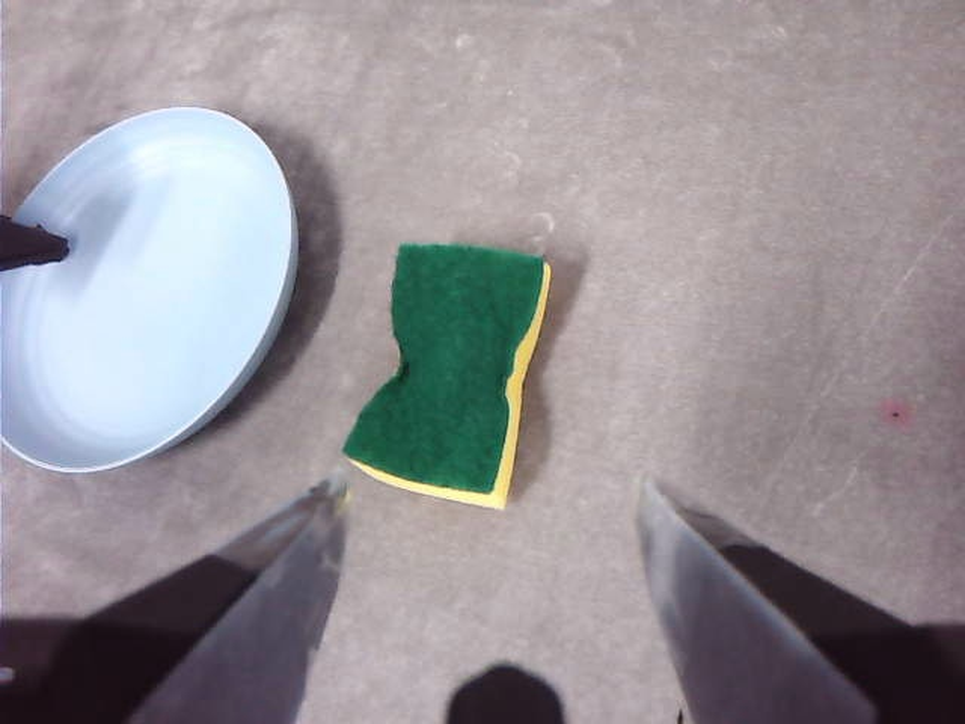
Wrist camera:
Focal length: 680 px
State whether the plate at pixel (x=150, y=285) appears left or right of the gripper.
left
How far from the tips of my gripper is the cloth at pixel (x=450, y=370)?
~14.5 cm
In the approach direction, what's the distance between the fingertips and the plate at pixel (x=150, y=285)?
~24.8 cm
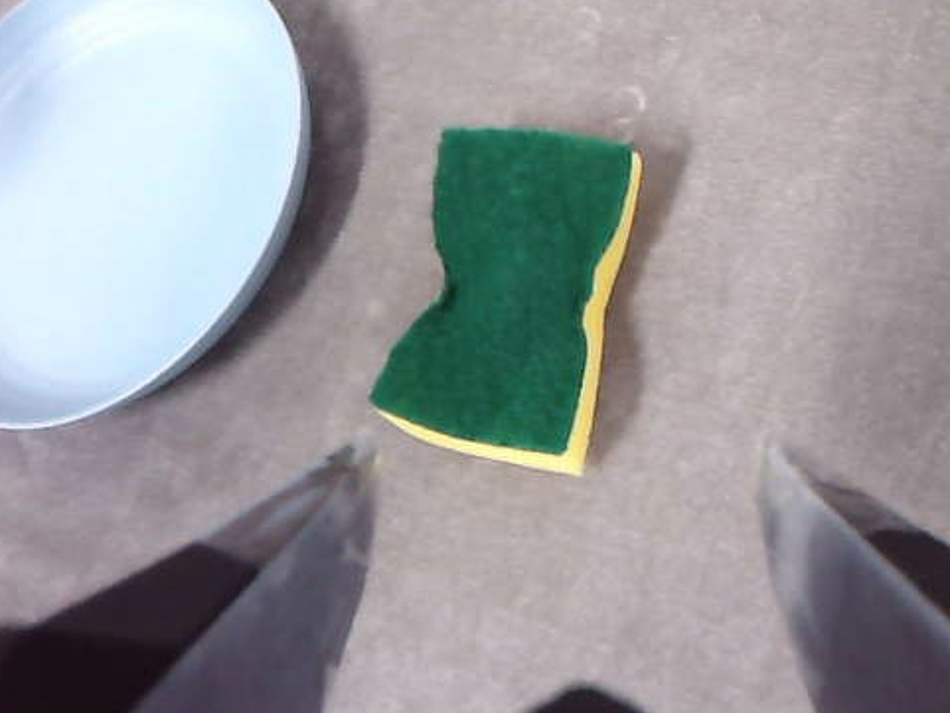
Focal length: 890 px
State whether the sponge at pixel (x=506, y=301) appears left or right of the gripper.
left
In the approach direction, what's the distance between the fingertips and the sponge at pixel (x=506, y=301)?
~14.1 cm
